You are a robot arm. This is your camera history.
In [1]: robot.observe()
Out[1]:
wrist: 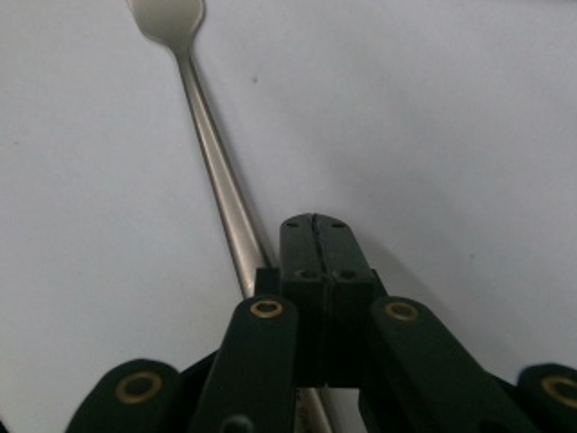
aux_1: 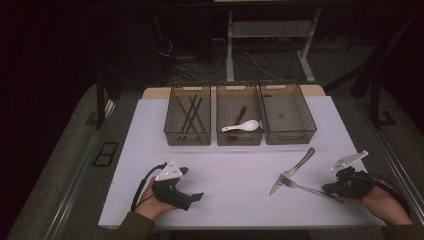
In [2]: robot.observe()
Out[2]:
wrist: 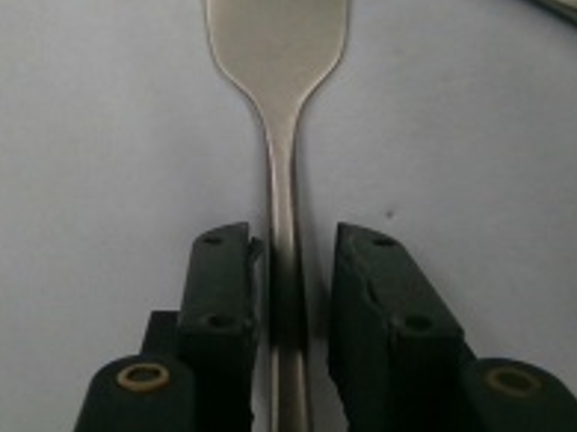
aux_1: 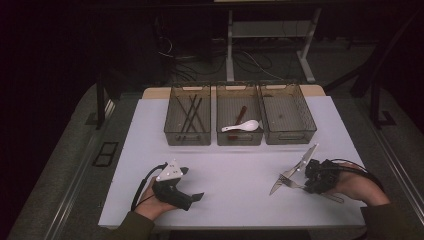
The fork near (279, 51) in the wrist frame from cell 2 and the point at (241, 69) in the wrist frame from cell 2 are 0.7 centimeters apart.
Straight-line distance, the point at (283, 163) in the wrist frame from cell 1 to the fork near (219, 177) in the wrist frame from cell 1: 1.9 centimeters.
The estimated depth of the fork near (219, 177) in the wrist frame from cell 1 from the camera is 11.5 centimeters.
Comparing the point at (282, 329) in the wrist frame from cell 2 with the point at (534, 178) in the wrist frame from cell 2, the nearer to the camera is the point at (282, 329) in the wrist frame from cell 2.
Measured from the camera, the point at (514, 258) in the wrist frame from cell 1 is 11.3 centimeters away.
